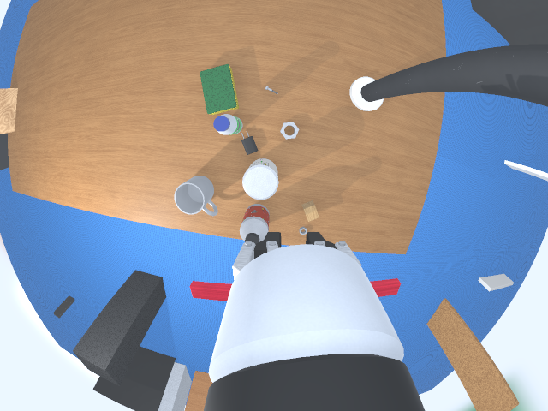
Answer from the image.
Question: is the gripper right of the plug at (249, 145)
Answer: yes

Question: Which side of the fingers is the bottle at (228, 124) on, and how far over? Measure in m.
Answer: Maybe 0.105 m to the left.

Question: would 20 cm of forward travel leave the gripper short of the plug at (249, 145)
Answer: yes

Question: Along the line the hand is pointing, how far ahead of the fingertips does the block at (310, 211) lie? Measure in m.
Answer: Looks like 0.356 m.

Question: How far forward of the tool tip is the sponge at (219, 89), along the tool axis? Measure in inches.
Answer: 13.8 in more.

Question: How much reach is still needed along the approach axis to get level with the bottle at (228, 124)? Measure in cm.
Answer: Close to 25.9 cm.

